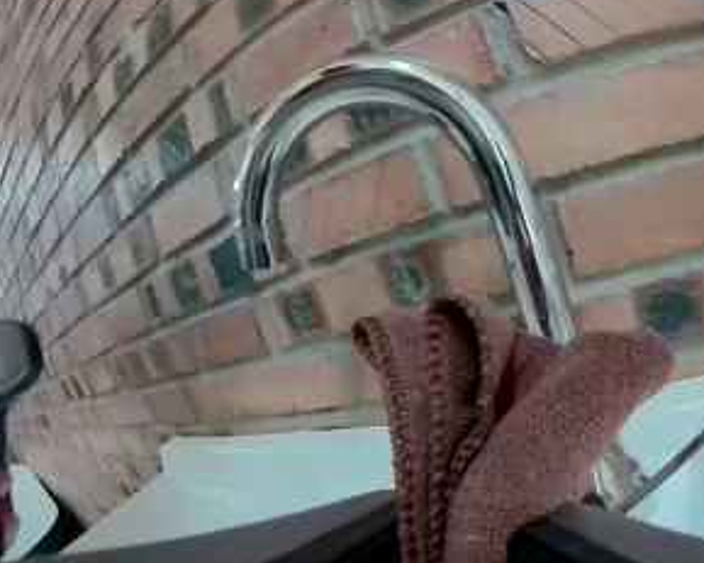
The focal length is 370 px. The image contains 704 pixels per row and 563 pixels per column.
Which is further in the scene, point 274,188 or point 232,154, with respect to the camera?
point 232,154

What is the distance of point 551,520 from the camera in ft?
0.22

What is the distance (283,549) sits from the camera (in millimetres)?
70

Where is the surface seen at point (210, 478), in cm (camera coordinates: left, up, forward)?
(16.9, -21.5, 39.2)

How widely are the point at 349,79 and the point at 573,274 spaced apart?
16.3 cm

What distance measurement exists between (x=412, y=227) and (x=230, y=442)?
1.068 ft

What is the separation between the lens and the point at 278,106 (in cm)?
16.2

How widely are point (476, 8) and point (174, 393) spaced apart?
0.50 metres

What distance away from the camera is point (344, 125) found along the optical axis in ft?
0.82

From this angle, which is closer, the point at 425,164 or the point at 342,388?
the point at 425,164

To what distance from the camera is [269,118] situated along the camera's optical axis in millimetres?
166

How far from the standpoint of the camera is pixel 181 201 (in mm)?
353

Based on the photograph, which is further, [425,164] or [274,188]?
[425,164]

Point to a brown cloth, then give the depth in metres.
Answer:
(483, 427), 0.083 metres

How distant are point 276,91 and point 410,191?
13.2 cm

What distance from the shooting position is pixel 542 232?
0.13 m

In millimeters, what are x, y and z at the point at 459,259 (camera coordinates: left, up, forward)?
(-68, 15, 230)

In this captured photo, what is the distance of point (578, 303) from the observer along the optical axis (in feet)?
0.64
